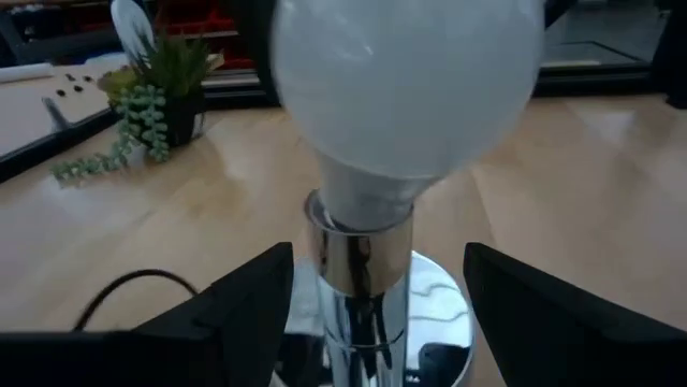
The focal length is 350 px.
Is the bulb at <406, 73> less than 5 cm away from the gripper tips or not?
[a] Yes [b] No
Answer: b
